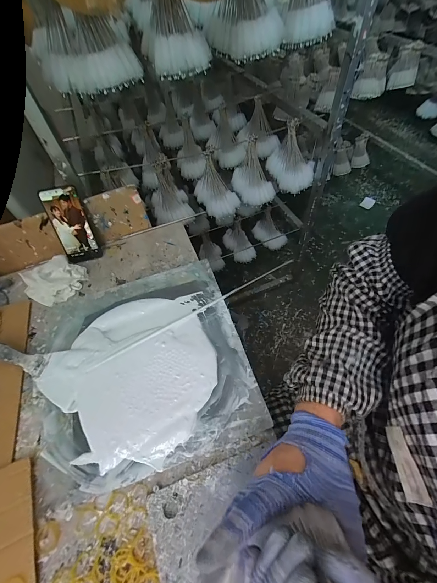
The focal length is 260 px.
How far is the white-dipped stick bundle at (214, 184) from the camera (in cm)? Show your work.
Endpoints: (205, 150), (239, 207)
Physical size ≈ 21.9 cm
Apparent size = sqrt((239 - 205)^2 + (207 - 150)^2) = 66 px
Depth = focal length * physical size / apparent size = 260 * 21.9 / 66 = 86.3 cm
